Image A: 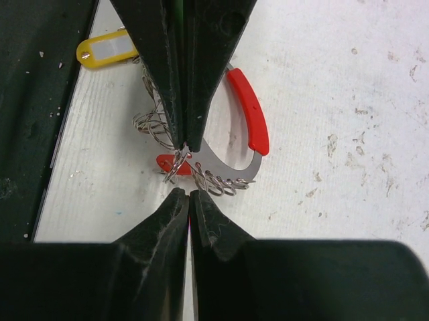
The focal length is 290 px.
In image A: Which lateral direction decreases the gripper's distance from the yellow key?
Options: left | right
left
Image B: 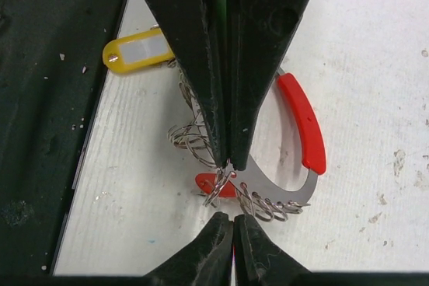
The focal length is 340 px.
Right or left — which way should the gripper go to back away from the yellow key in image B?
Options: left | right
right
